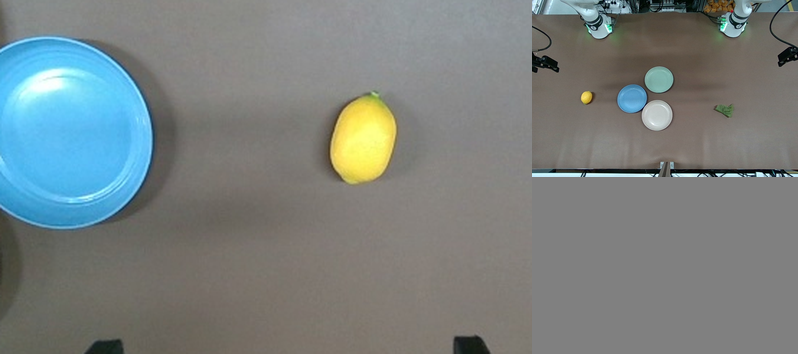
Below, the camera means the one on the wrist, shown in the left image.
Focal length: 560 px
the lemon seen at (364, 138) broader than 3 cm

yes

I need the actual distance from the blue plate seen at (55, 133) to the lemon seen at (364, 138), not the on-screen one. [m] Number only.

0.327

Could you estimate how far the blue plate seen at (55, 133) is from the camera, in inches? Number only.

22.9

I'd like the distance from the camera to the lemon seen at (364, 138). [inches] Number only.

20.0

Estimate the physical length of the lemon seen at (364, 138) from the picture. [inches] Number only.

3.6

